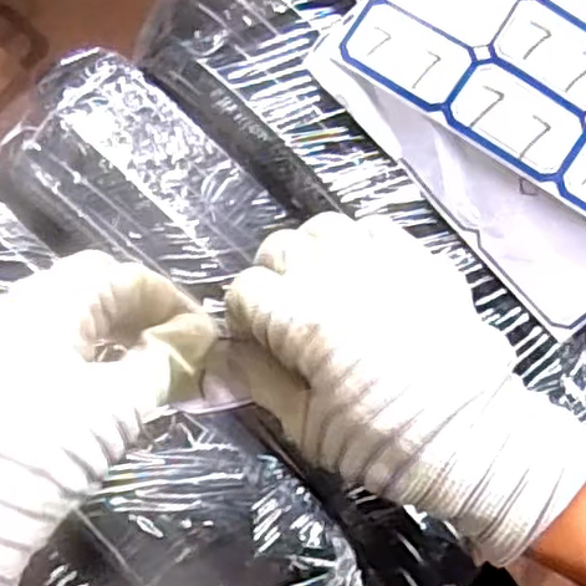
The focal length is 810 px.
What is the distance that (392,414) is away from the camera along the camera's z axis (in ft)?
0.826

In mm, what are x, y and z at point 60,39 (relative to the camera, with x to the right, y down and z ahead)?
(-409, -446, 1402)

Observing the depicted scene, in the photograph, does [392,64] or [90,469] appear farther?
[392,64]

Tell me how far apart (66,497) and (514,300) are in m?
0.254

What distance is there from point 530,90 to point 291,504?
24.0 cm

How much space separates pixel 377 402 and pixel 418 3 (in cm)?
25.1

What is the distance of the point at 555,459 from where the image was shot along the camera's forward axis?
0.259 metres

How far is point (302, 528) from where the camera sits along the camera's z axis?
0.409 metres

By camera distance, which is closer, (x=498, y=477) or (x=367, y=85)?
(x=498, y=477)

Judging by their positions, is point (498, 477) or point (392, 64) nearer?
point (498, 477)

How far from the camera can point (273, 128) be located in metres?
0.429

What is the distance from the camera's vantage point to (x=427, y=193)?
0.422 meters

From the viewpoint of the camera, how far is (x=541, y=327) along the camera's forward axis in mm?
415

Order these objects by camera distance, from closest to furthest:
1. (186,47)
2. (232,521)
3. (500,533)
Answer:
(500,533)
(232,521)
(186,47)

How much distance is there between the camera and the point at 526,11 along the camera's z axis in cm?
40.0

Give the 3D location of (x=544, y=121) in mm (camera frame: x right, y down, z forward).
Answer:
(125, -86, 400)

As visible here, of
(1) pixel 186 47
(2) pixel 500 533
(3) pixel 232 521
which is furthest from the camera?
(1) pixel 186 47

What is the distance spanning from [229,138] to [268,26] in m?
0.067

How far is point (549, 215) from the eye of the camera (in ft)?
1.335

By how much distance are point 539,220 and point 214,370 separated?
19.3 centimetres

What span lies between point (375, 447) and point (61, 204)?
0.796 ft

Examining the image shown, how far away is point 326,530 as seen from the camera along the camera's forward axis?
1.350 feet

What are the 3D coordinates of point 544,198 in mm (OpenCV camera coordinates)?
(127, -48, 405)
